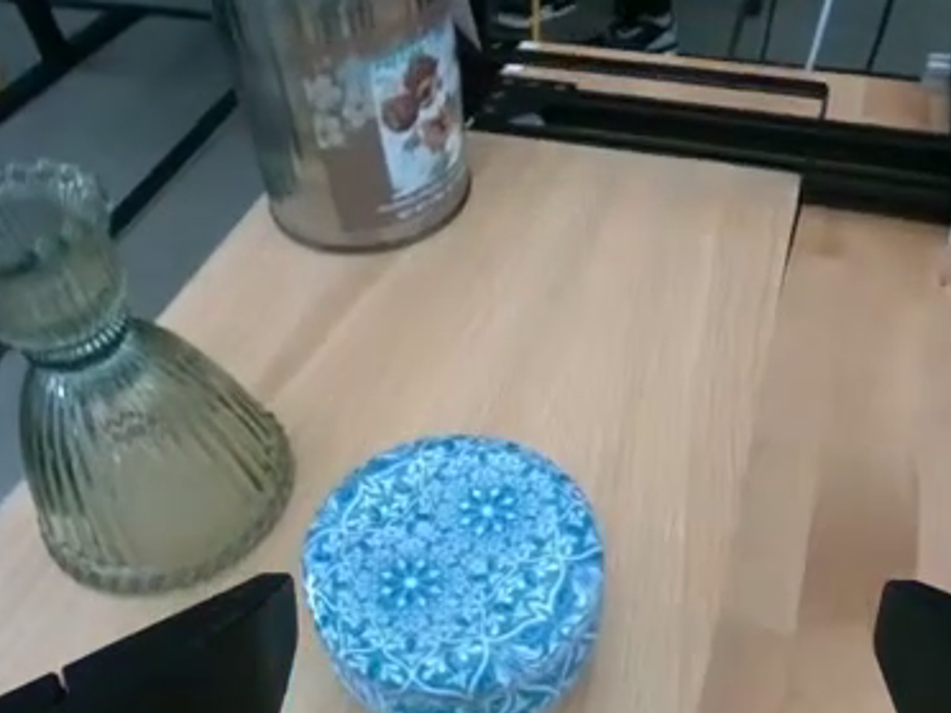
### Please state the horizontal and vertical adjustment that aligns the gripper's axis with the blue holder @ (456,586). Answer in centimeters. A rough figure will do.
left 2 centimetres, then down 2 centimetres

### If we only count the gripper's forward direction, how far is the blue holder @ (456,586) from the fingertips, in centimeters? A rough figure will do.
5 centimetres

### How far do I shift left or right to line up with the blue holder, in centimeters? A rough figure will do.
left 2 centimetres

